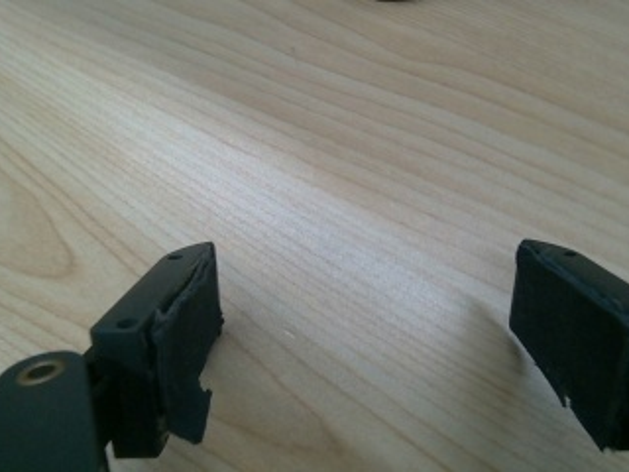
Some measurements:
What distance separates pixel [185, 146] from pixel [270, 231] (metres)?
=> 0.041m
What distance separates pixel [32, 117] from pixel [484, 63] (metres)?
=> 0.156m
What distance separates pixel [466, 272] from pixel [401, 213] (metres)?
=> 0.025m
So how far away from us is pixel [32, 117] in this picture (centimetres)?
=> 14.2cm
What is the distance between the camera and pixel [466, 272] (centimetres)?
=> 11.5cm
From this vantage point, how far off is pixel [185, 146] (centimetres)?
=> 13.6cm
